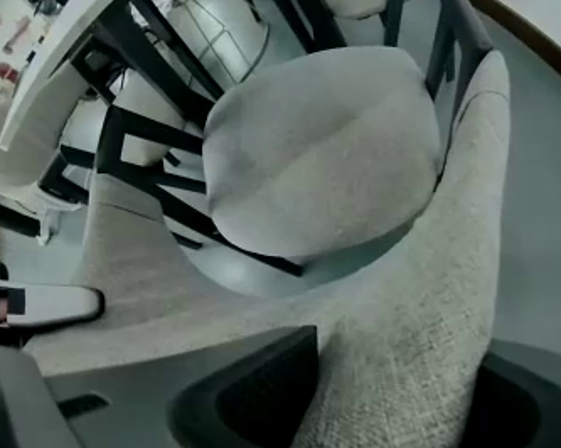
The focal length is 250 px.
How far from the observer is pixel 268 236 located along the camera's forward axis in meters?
0.416

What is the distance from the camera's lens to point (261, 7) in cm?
124.4

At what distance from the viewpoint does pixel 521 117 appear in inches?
21.84

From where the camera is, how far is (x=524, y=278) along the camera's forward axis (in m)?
0.496

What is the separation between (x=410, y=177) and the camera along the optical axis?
0.301 m

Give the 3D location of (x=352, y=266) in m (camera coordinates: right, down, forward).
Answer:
(0.211, 0.132, 0.742)

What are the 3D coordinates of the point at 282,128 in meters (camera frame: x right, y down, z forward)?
(-0.003, -0.148, 0.396)

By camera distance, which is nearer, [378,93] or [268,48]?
[378,93]

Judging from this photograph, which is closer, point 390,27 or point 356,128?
point 356,128

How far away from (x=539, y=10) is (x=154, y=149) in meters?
1.308

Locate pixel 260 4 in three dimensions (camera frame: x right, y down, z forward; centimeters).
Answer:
(-22.0, -125.5, 126.1)

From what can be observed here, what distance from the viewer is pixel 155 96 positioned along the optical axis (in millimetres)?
555

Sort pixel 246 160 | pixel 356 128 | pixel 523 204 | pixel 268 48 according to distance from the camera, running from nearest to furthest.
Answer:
1. pixel 356 128
2. pixel 246 160
3. pixel 523 204
4. pixel 268 48

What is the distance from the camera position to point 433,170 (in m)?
0.304

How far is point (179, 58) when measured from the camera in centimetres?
77.6

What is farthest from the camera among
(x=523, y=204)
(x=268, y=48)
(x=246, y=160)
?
(x=268, y=48)

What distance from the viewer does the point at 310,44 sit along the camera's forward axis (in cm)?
90.6

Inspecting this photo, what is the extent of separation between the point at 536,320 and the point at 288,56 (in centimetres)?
141.1

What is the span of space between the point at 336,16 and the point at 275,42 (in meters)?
0.795

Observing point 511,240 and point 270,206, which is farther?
point 511,240

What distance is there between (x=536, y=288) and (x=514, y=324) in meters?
0.128

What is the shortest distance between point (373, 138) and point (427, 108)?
113 millimetres

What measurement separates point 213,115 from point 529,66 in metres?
1.116
